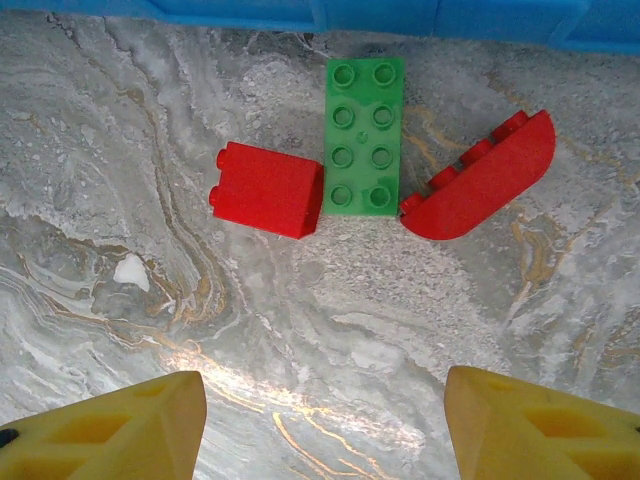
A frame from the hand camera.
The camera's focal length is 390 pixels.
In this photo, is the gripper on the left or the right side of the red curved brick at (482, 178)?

Left.

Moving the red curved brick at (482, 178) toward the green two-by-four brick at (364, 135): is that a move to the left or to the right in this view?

Left.

